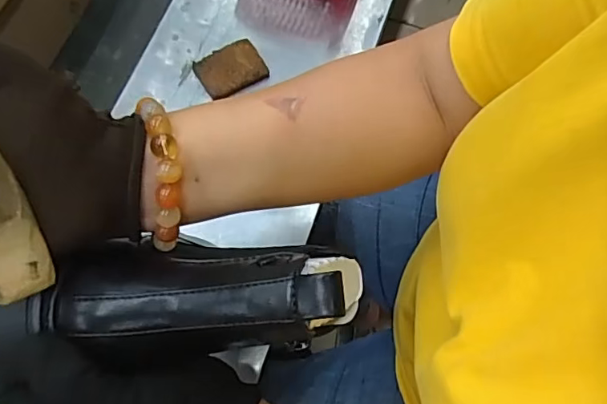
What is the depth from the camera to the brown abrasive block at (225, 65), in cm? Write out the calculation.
Edge pixels: (200, 84), (261, 56)
Real size across the view: about 7.1 cm
Apparent size = sqrt((261 - 200)^2 + (84 - 56)^2) = 67 px
Focal length: about 510 px
Depth = focal length * real size / apparent size = 510 * 7.1 / 67 = 54.0 cm
